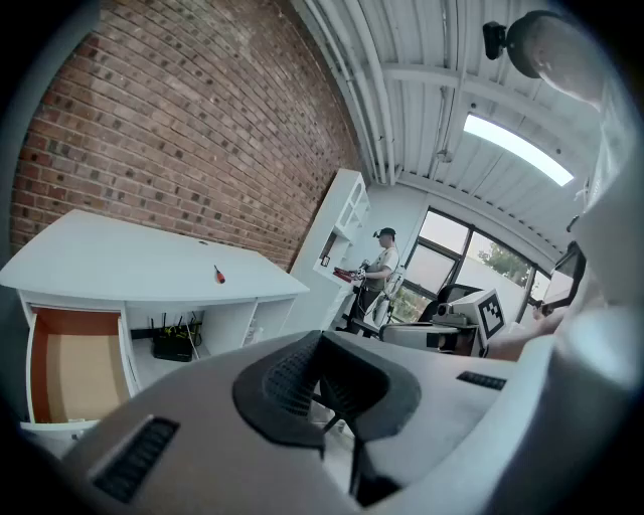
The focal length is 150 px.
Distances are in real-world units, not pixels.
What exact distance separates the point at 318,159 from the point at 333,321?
2.119 meters

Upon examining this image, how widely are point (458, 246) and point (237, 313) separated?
11.400 feet

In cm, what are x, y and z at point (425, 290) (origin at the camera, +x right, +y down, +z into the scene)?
(202.2, 61.7, 254.5)

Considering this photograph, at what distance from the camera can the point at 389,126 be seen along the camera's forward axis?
1284 mm

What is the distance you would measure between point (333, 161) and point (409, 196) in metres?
1.760

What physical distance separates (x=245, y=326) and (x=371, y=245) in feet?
7.813

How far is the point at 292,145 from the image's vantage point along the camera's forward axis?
1.039m

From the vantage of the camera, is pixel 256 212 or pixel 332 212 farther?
pixel 332 212

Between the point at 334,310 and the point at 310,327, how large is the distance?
323mm

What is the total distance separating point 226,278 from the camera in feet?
1.843

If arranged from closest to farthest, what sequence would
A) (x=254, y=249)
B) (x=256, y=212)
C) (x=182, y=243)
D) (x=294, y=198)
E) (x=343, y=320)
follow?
1. (x=182, y=243)
2. (x=256, y=212)
3. (x=254, y=249)
4. (x=294, y=198)
5. (x=343, y=320)

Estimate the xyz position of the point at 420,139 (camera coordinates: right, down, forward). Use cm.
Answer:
(139.3, -165.2, 156.0)

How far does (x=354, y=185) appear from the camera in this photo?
1.512 meters

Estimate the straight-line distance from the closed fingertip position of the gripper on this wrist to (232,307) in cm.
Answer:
82.1

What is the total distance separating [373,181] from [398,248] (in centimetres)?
139.0

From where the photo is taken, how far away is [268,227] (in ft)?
4.094

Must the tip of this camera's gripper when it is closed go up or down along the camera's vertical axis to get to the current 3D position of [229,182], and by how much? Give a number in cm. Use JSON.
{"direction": "up", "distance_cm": 52.9}

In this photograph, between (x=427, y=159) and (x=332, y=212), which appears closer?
(x=332, y=212)

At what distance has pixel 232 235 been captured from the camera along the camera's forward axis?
3.298 feet

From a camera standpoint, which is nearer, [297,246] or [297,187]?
[297,187]

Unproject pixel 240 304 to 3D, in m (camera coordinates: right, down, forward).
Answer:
(-0.400, 0.236, 0.707)

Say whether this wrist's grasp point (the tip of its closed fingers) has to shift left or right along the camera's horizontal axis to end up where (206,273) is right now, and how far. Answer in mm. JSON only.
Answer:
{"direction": "left", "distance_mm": 447}

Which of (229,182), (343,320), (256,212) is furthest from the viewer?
(343,320)

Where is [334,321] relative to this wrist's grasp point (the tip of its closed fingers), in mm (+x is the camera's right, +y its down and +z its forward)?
(219, 912, 2097)

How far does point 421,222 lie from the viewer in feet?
7.772

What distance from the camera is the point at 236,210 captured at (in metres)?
0.948

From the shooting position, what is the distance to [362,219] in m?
2.263
